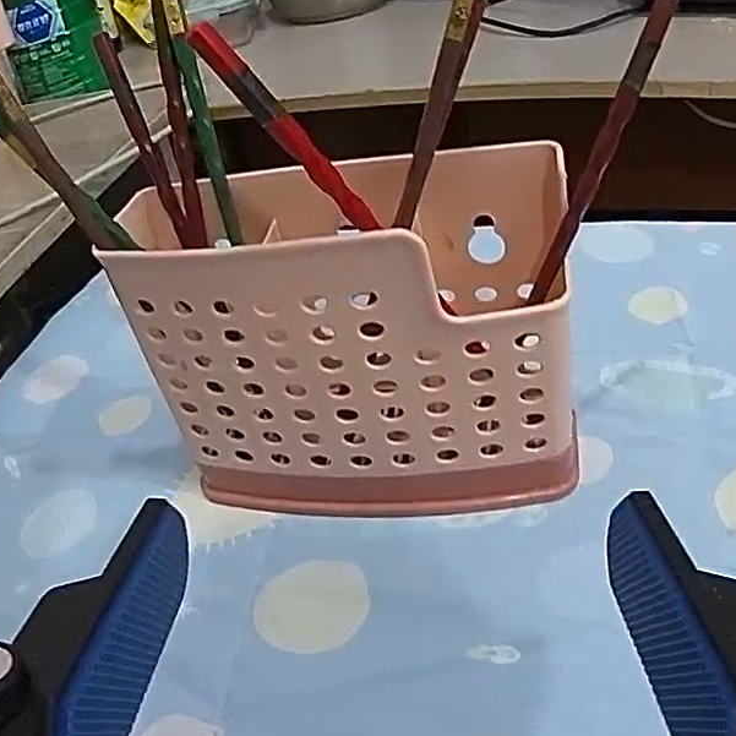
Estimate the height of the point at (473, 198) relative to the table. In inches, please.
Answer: 4.8 inches
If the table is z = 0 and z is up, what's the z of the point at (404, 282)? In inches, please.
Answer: 4.9 inches
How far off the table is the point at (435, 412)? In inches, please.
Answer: 2.2 inches
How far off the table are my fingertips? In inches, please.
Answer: 6.6 inches
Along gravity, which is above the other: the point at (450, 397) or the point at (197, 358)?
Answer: The point at (197, 358)
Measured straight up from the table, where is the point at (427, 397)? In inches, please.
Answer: 2.6 inches
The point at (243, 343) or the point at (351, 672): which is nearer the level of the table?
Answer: The point at (351, 672)
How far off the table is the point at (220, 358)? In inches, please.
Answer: 3.6 inches
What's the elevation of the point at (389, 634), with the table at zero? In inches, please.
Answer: 0.0 inches
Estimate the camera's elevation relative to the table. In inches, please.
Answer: 10.7 inches
